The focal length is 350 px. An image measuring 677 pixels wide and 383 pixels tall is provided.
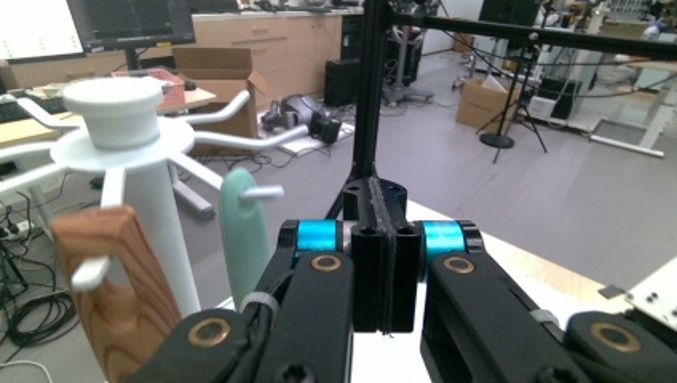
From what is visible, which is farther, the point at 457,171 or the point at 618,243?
the point at 457,171

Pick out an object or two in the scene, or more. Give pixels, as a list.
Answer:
- mint handle (243, 232)

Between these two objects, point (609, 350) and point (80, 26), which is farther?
point (80, 26)

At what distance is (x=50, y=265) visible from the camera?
1448 millimetres

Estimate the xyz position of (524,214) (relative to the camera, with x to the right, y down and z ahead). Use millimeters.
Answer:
(1053, 139, 1940)

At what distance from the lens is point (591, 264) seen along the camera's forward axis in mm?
1611

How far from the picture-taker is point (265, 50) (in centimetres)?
279.0

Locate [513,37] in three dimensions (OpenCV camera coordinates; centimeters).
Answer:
(53.9, -46.8, 105.3)

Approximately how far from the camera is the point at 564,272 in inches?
26.92

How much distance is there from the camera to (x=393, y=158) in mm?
2475

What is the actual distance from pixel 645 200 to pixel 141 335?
2836 mm

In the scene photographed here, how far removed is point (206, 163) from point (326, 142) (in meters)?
0.852

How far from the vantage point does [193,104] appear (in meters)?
1.427

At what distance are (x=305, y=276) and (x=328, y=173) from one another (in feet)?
7.153

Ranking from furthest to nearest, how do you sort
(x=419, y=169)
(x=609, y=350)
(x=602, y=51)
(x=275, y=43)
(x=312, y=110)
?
(x=275, y=43)
(x=312, y=110)
(x=419, y=169)
(x=602, y=51)
(x=609, y=350)

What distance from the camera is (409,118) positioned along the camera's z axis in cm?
319.1

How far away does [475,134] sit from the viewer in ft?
9.623

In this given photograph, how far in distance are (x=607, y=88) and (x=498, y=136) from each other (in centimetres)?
239.0
